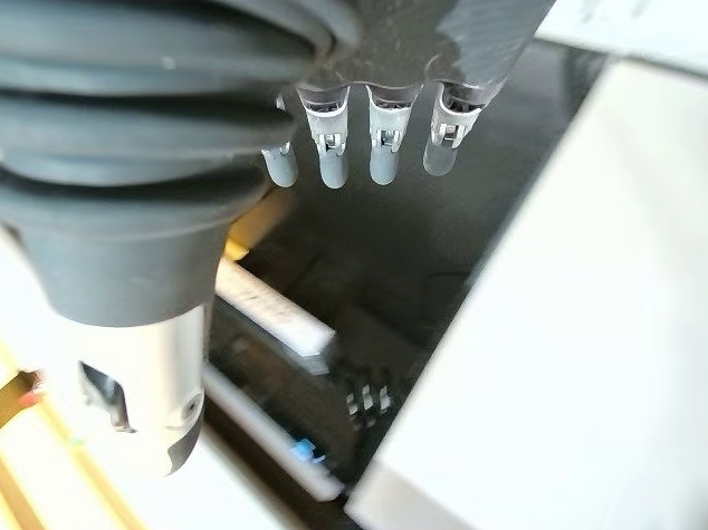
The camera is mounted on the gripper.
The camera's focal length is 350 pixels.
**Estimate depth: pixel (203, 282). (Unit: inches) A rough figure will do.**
3 in.

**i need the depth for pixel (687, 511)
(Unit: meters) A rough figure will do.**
0.21 m.

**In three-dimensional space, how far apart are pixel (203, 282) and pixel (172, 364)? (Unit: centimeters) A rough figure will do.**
3 cm.

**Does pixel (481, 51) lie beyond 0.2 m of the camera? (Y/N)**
N.

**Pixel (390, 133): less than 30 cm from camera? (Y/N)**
Y.

